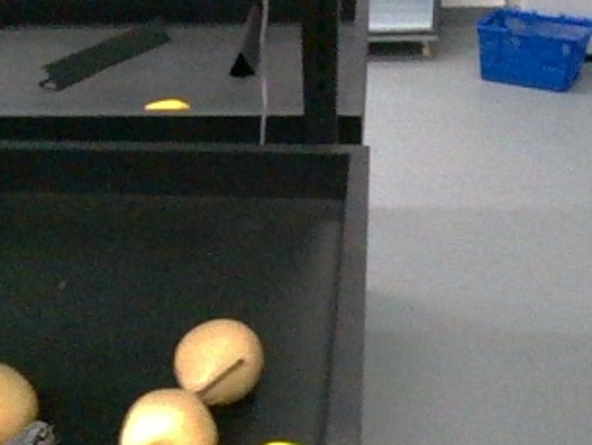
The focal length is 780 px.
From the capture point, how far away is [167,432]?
61.4 cm

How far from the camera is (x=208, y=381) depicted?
68.7 centimetres

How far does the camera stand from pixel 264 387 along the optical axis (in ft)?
2.407

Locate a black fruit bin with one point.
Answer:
[336,389]

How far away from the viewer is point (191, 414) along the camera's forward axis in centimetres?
63.0
